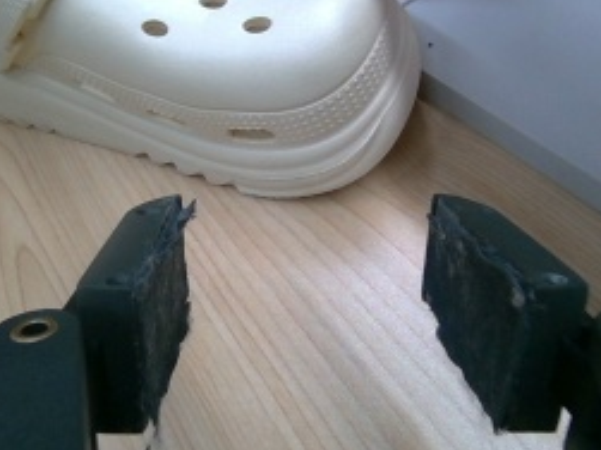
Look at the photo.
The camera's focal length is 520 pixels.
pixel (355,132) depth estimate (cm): 16.9
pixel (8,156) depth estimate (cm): 24.3
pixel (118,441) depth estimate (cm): 16.1
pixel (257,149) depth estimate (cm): 18.1
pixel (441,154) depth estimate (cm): 20.0
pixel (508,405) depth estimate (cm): 7.8
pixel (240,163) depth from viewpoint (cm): 19.1
